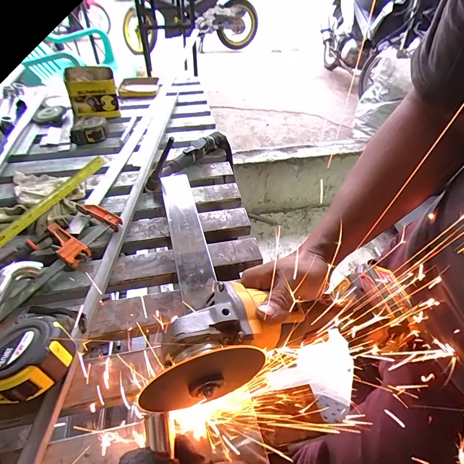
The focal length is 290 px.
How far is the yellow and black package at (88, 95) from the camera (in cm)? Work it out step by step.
Edges: (66, 88), (116, 88)
Physical size ≈ 12.8 cm
Size in pixels = 116 - 66 = 50 px
Distance = focal length · physical size / size in pixels = 290 · 12.8 / 50 = 74.2 cm
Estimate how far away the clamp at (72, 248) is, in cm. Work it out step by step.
Edges: (47, 226), (82, 261)
Physical size ≈ 7.5 cm
Size in pixels = √((82 - 47)² + (261 - 226)²) = 49 px
Distance = focal length · physical size / size in pixels = 290 · 7.5 / 49 = 44.4 cm
